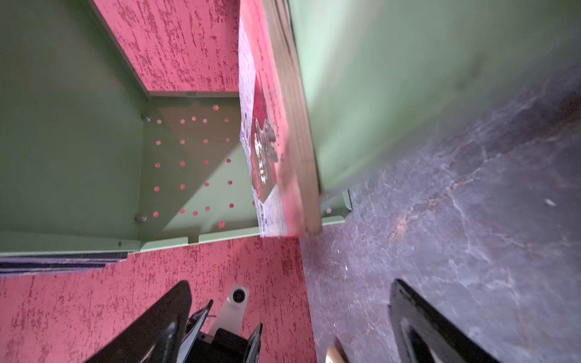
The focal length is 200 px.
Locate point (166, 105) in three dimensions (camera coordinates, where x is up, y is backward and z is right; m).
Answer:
(0.095, -0.292, -0.173)

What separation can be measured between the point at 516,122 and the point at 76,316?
2.556ft

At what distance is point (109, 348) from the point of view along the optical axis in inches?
2.29

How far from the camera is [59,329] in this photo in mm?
452

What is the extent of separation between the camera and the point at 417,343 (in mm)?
80

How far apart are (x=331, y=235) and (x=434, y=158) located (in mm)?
229

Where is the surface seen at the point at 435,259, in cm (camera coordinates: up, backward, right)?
(-6.5, -17.0, 12.4)

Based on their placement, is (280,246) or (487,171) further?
(280,246)

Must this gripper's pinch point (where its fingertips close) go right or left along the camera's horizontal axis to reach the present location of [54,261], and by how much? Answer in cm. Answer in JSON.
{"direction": "left", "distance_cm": 16.7}

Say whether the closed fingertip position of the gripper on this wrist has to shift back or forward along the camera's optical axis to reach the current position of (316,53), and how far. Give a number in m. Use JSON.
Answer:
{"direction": "back", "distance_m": 0.025}

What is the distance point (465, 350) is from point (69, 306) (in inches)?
28.66

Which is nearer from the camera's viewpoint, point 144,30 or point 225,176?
point 225,176

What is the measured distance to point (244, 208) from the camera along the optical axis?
0.27m

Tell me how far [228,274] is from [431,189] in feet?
1.75

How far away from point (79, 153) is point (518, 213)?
0.30 m

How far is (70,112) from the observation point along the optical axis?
15.5cm

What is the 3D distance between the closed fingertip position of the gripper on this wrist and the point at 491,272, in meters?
0.14

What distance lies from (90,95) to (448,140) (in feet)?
0.98

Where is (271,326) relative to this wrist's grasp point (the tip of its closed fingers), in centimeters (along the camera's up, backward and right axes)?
(-32.1, -44.2, -3.9)

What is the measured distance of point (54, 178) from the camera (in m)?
0.14

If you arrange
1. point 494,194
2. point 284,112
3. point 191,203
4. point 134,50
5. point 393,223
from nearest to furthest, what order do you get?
point 284,112
point 494,194
point 393,223
point 191,203
point 134,50

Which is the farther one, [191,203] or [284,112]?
[191,203]

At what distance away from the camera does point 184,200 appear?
0.26 metres

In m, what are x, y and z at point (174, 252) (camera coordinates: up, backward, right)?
(-0.192, -0.546, -0.302)

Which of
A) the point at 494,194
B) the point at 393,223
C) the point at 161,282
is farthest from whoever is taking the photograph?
the point at 161,282

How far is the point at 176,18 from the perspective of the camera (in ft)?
1.18

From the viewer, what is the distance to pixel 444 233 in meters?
0.16
